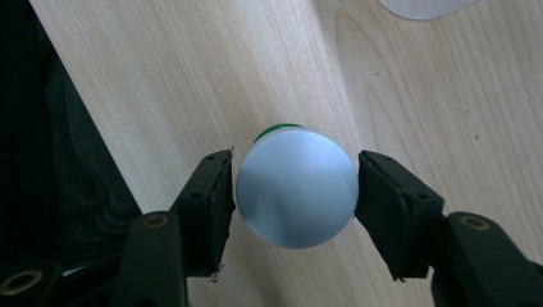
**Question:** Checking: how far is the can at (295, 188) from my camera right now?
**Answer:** Roughly 8.4 centimeters from the viewpoint.

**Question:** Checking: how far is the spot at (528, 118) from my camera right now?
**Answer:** Roughly 14.1 centimeters from the viewpoint.

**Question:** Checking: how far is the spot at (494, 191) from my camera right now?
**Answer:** Roughly 14.7 centimeters from the viewpoint.

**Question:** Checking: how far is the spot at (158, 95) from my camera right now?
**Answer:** Roughly 13.8 centimeters from the viewpoint.

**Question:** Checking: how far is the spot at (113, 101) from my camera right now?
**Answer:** Roughly 13.9 centimeters from the viewpoint.

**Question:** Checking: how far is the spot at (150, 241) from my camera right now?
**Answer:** Roughly 6.1 centimeters from the viewpoint.

